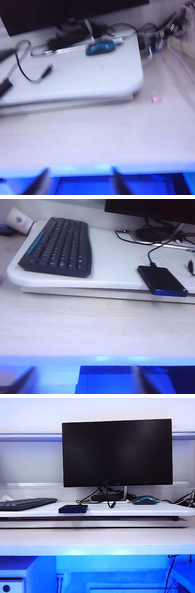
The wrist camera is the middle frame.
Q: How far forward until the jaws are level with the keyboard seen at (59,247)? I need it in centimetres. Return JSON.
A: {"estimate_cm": 42.2}
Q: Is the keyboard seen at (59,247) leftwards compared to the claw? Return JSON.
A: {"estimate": true}
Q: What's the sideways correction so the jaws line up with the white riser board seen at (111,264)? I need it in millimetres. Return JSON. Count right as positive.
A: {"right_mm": 29}
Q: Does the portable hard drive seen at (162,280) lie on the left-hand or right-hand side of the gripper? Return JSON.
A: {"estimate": "right"}
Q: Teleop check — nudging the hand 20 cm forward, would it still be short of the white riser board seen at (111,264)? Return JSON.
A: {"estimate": true}
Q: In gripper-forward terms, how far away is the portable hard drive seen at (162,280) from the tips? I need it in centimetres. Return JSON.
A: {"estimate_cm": 33.2}
